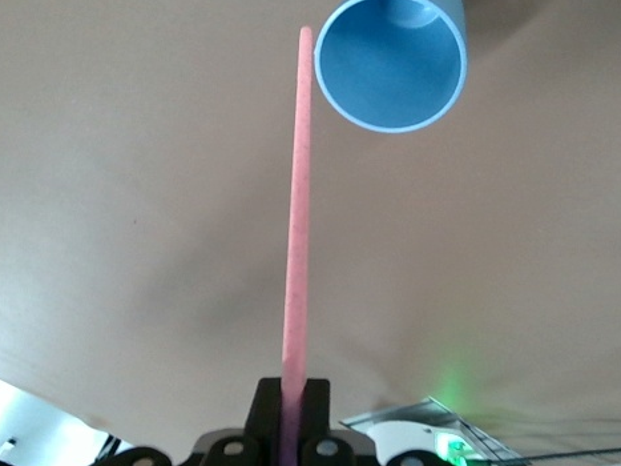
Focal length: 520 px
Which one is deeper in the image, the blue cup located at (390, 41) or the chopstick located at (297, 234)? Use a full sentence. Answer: Of the chopstick located at (297, 234) and the blue cup located at (390, 41), the more distant from the viewpoint is the blue cup.
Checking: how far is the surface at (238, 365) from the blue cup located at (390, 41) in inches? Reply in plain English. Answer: Straight-line distance, the surface at (238, 365) to the blue cup located at (390, 41): 22.3 inches.
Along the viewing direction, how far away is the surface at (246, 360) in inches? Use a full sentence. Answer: The surface at (246, 360) sits 29.4 inches from the camera.
